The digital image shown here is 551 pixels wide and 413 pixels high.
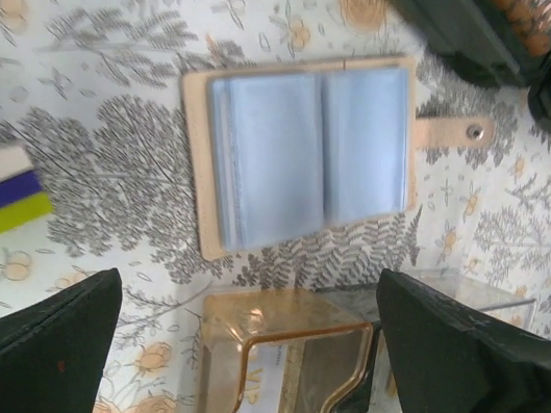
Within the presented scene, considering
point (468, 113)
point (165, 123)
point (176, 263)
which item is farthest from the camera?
point (468, 113)

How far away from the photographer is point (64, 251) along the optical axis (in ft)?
0.721

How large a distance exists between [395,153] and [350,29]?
8.2cm

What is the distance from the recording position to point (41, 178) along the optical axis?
0.681ft

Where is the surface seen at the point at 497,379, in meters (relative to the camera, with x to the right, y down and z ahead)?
(0.039, 0.030, 0.078)

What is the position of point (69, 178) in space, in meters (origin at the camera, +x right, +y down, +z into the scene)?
(-0.100, -0.014, 0.214)

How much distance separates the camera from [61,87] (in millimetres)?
204

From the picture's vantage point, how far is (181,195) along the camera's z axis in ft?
0.803

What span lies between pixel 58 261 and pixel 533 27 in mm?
293

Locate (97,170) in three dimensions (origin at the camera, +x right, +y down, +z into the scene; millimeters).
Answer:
(-89, -18, 220)

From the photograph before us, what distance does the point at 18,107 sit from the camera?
0.197 meters

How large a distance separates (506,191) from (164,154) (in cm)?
30.1

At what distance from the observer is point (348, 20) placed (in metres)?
0.273

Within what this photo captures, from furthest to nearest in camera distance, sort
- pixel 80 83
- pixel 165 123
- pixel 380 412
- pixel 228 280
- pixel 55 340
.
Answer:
pixel 380 412 → pixel 228 280 → pixel 165 123 → pixel 80 83 → pixel 55 340

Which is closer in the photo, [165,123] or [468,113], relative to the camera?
[165,123]

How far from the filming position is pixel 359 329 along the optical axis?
0.247m

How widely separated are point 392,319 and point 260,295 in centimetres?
15.7

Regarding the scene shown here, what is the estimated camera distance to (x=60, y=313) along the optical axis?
0.326ft

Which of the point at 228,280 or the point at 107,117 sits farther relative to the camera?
the point at 228,280

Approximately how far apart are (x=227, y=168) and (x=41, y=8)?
0.366 feet

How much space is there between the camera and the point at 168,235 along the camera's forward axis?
24.6 centimetres

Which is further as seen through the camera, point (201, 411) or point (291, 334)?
point (201, 411)

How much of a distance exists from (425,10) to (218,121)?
0.142 metres
